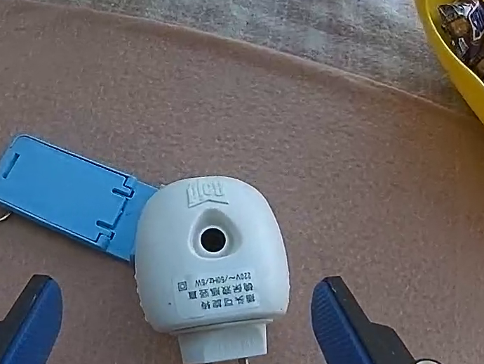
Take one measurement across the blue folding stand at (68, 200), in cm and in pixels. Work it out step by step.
Actual span: about 3.6 cm
Opposite edges: (56, 232), (86, 158)
Span in the image = sqrt((86 - 56)^2 + (232 - 158)^2) = 80 px
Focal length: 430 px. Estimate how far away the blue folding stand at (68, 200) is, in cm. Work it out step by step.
Depth = focal length * actual span / span in the image = 430 * 3.6 / 80 = 19.4 cm
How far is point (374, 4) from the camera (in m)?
0.25
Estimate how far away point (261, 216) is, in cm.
14.2
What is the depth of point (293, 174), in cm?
19.6
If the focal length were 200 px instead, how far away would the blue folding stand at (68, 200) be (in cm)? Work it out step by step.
Depth = focal length * actual span / span in the image = 200 * 3.6 / 80 = 9.0 cm
